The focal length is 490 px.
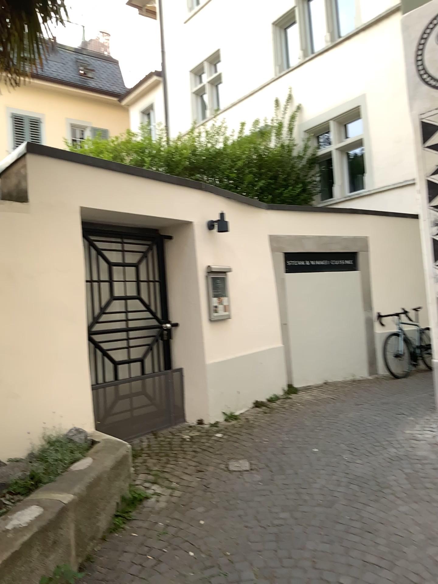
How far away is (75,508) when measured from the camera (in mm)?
2576

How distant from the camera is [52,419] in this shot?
3617 millimetres

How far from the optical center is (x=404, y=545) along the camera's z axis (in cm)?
270

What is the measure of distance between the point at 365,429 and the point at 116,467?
8.27ft

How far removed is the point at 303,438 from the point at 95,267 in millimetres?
2506

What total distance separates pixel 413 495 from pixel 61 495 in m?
2.26

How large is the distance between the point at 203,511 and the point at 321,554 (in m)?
0.85

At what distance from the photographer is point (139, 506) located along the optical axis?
127 inches

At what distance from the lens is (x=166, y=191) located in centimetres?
482

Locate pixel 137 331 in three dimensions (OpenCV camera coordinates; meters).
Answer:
(-0.85, 0.41, 5.00)

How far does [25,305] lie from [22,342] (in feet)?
0.87

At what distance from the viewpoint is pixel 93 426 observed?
12.9 ft

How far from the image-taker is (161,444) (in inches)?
174

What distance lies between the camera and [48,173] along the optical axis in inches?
148

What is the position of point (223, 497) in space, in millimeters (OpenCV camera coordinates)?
(25, 1425, 3365)

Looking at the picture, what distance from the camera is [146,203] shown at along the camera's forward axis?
15.0ft

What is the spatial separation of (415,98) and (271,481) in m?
3.93

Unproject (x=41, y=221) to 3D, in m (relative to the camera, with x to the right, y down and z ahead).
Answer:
(-1.35, -0.52, 3.69)
